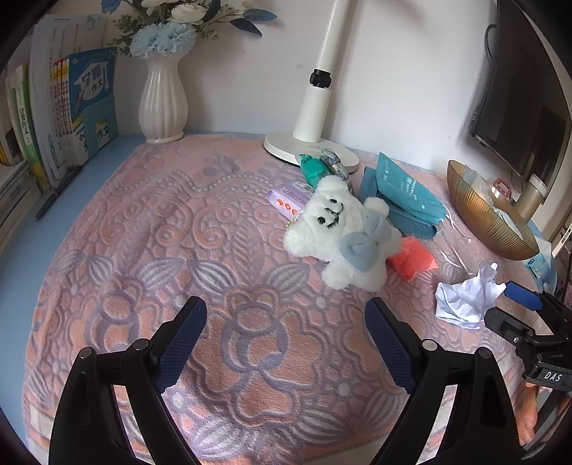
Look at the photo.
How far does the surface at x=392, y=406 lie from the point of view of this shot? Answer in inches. I'd estimate 4 inches.
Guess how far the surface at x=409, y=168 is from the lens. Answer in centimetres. I'd say 42 centimetres.
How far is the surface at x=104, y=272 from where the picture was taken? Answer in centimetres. Roughly 13 centimetres.
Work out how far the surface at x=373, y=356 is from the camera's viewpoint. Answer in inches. 5 inches from the camera.
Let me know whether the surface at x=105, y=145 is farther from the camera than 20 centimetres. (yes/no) Yes
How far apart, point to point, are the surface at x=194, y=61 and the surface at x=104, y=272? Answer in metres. That's roughly 0.38 metres.
